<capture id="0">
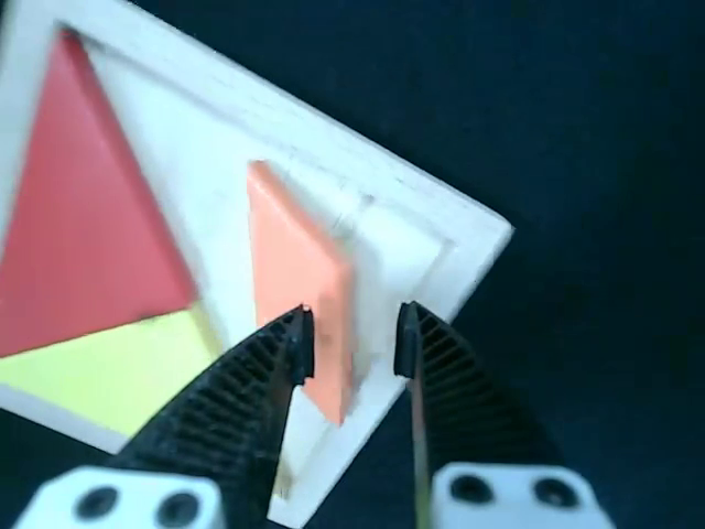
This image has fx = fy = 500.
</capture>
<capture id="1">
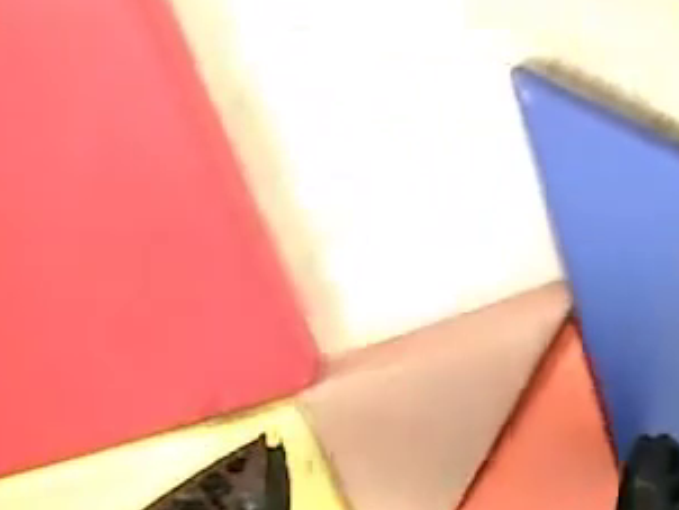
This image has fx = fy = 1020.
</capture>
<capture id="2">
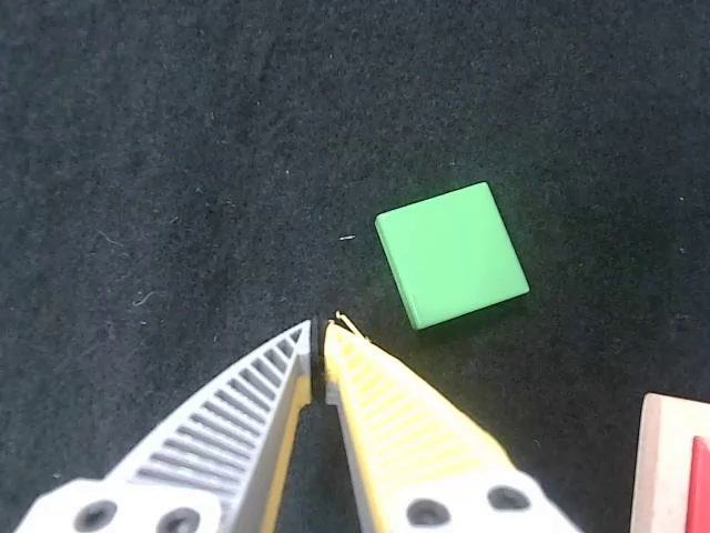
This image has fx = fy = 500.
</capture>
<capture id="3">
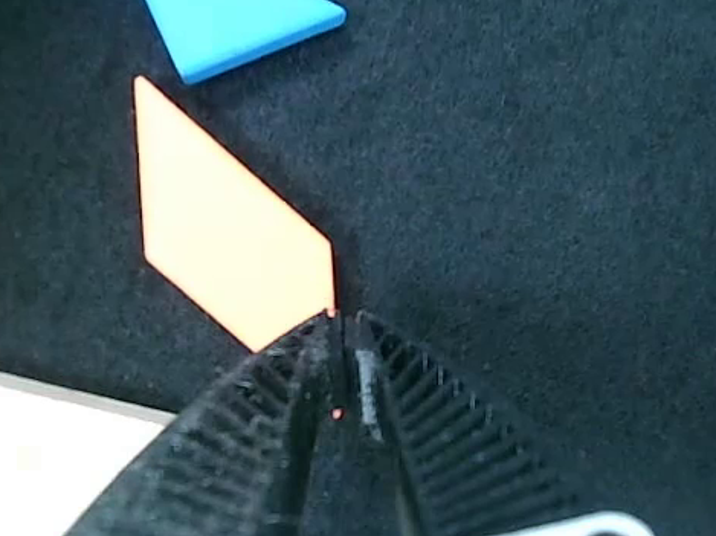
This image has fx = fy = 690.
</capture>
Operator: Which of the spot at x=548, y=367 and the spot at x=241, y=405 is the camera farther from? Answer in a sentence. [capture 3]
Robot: I'd go with the spot at x=548, y=367.
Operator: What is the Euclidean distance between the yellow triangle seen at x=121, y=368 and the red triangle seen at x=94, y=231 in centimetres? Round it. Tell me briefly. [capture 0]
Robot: Roughly 4 cm in a straight line.
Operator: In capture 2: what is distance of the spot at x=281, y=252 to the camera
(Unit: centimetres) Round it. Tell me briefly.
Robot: Somewhere near 15 cm.
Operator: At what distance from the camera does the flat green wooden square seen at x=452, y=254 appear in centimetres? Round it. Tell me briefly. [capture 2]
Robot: Estimated at 14 cm.
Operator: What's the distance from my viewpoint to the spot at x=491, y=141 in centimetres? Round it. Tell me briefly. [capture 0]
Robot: About 12 cm.
